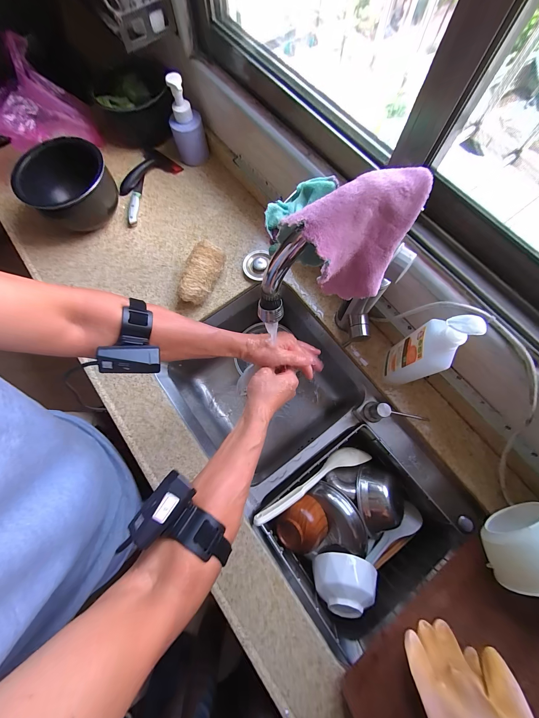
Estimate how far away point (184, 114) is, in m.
0.622
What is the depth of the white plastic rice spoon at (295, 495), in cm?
54.1
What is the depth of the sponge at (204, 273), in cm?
59.7
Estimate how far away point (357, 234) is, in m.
0.248
